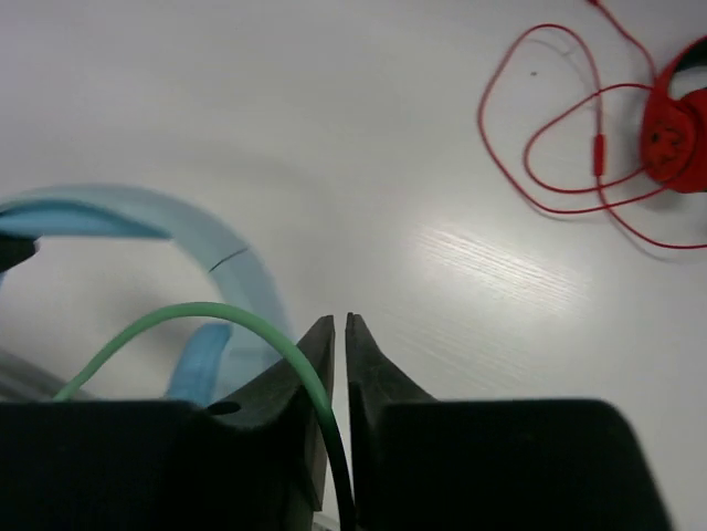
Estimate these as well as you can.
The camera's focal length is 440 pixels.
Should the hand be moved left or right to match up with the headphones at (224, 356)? left
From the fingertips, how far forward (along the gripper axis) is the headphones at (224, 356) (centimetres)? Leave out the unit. 1.4
